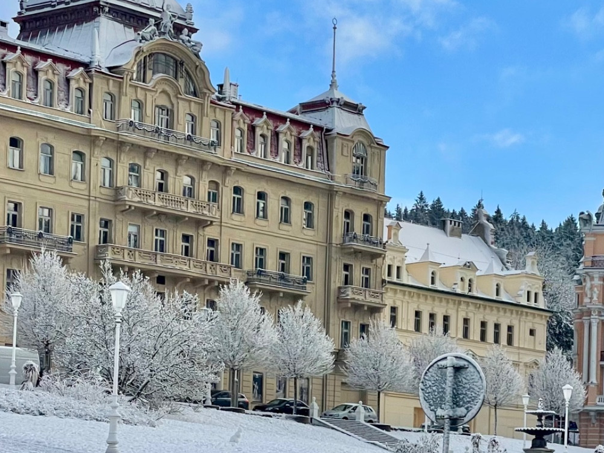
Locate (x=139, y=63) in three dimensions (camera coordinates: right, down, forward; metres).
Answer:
(-7.81, -7.84, 79.81)

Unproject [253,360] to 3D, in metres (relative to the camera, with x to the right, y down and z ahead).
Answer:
(-2.35, 6.48, 79.40)

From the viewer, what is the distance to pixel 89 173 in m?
78.0

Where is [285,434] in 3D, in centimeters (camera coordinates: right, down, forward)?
(-59, 759, 5996)

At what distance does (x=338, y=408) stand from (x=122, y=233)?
13.4 m

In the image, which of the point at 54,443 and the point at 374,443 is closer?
the point at 54,443

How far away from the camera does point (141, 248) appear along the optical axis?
7950 centimetres

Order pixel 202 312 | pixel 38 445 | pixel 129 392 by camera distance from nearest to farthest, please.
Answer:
pixel 38 445
pixel 129 392
pixel 202 312

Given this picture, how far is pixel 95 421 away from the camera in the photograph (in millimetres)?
45175

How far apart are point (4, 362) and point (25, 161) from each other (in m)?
19.6

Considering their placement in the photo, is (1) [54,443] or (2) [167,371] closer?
(1) [54,443]

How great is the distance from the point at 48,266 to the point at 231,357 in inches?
436

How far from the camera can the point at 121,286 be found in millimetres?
38422

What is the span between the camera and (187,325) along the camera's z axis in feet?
189

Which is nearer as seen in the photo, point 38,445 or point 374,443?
point 38,445

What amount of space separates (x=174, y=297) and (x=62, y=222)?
20.8 feet

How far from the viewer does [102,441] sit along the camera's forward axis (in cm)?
3818

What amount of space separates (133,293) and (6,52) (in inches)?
718

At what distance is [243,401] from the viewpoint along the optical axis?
79.0 m

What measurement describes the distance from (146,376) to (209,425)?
274cm

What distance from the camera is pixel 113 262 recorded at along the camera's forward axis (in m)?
77.4

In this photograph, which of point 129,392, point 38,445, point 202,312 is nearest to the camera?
point 38,445

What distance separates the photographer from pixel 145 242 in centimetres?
8006
